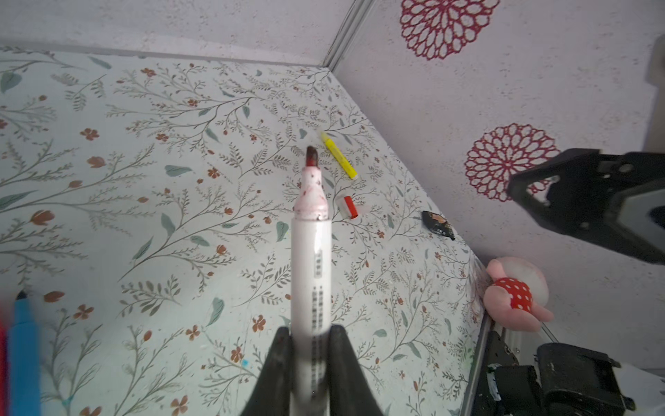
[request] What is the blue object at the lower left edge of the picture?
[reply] A blue marker pen
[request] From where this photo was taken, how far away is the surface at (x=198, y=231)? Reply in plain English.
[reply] Seen from the camera, the surface at (x=198, y=231) lies at a depth of 29 centimeters.
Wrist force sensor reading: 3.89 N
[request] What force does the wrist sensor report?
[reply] 3.89 N
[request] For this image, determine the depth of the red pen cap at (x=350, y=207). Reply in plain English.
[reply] The photo places the red pen cap at (x=350, y=207) at a depth of 43 centimeters.
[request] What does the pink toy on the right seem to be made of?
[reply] It seems to be made of soft plush fabric.
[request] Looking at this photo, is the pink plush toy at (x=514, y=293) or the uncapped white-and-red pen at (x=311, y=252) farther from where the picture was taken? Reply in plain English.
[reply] For the pink plush toy at (x=514, y=293) versus the uncapped white-and-red pen at (x=311, y=252), the deeper object is the pink plush toy.
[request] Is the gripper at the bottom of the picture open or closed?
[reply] It is closed around the object it is holding.
